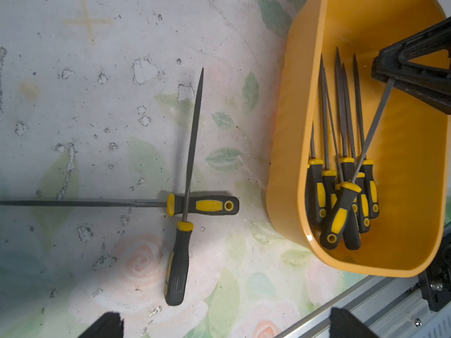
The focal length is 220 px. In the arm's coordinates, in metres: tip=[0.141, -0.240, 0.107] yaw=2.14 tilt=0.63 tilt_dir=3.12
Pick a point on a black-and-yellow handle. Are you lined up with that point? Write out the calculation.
Black-and-yellow handle: pixel (179, 258)
Going straight down, the gripper lands at: (186, 258)
Offset right in the picture ≈ -0.005 m
Offset up in the picture ≈ 0.000 m
Picture right, in the arm's axes = (cos(yaw), sin(yaw)) = (cos(2.14), sin(2.14)) = (-0.539, 0.842)
Picture up, in the arm's axes = (-sin(yaw), cos(yaw)) = (-0.842, -0.539)
Move = offset right * picture right + offset up * picture up = -0.005 * (-0.539, 0.842) + 0.000 * (-0.842, -0.539) = (0.003, -0.004) m
Goal = tip + move = (0.141, -0.240) + (0.003, -0.004) = (0.144, -0.244) m
Length of the move = sqrt(0.003^2 + (-0.004)^2) = 0.005 m
Lined up (within 0.02 m)? 0.005 < 0.02, so yes
